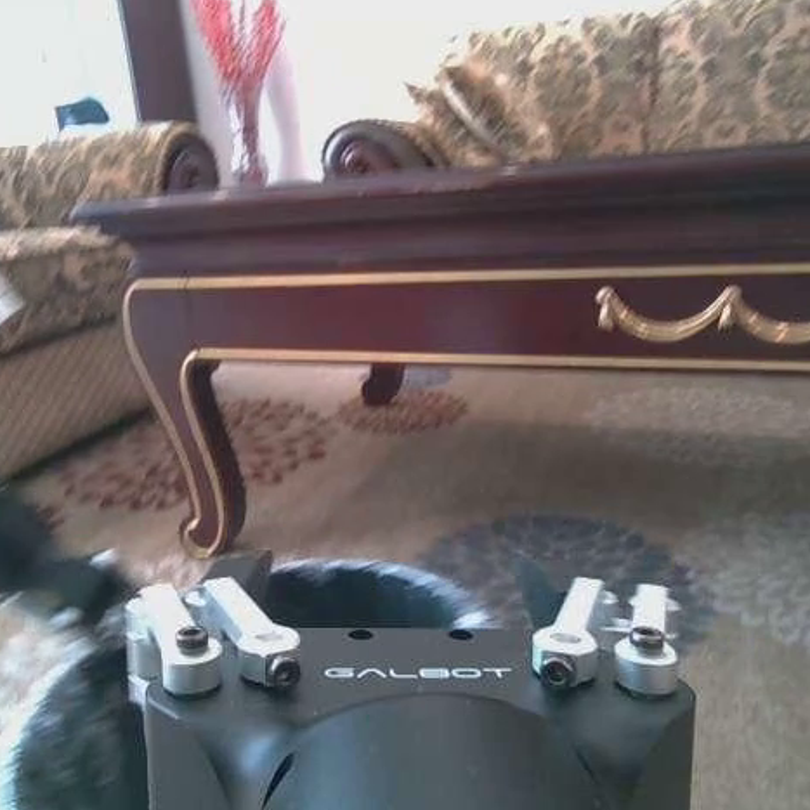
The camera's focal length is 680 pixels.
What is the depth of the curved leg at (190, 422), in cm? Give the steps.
Physical size ~ 38.3 cm
Edge pixels: (152, 287), (225, 546)
Size in the image = sqrt((225 - 152)**2 + (546 - 287)**2) = 269 px
Depth = focal length * physical size / size in the image = 680 * 38.3 / 269 = 96.8 cm
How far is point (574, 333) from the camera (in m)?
0.696
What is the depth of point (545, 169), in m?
0.633
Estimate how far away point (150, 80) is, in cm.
274.3
